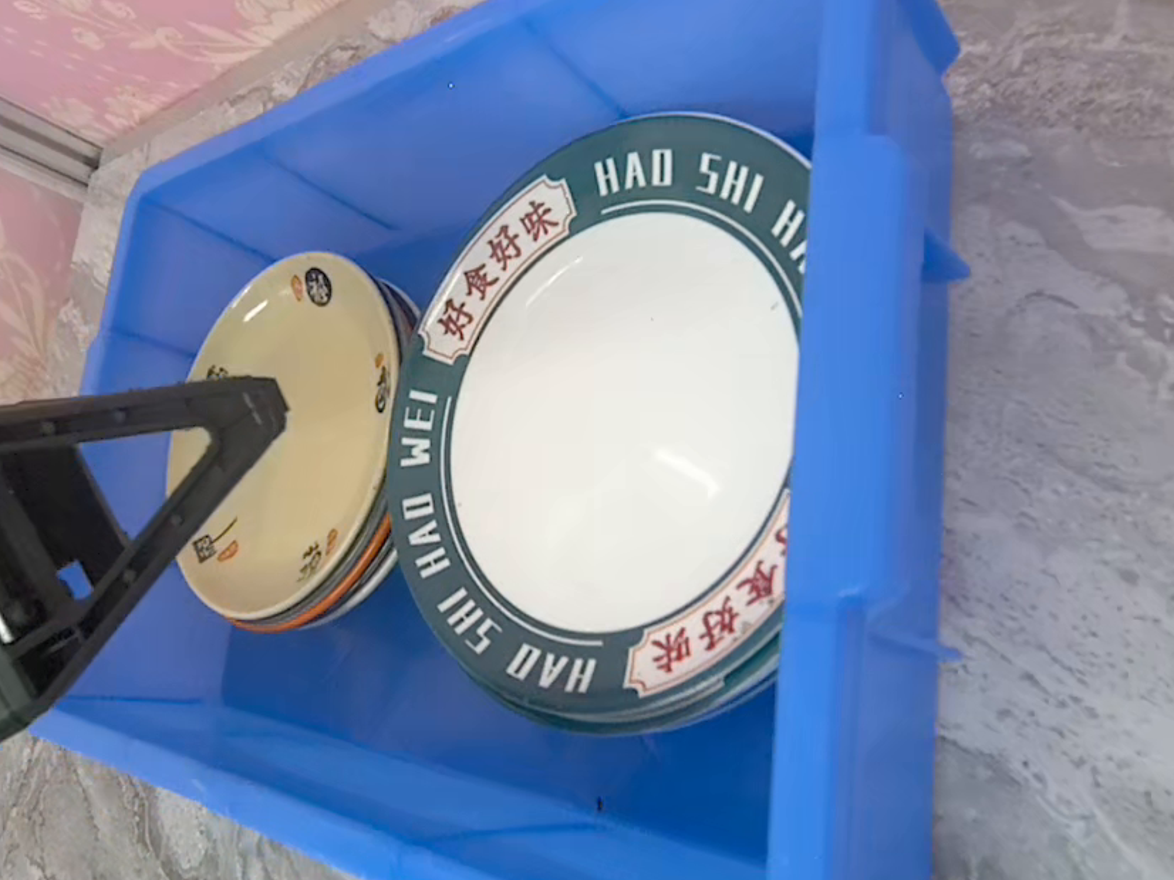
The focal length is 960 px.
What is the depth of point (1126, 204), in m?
0.252
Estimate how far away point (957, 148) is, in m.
0.287
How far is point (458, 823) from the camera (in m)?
0.279
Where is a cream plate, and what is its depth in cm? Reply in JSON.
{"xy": [303, 349], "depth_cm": 44.2}
